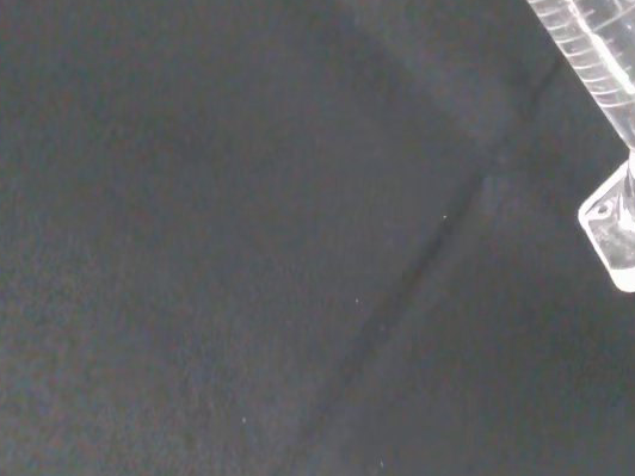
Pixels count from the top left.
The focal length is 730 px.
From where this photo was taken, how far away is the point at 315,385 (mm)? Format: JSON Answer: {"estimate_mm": 311}
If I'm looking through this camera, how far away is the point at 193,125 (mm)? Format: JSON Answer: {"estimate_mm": 279}
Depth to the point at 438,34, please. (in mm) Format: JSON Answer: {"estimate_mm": 317}
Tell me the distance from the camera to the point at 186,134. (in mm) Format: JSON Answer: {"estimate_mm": 278}
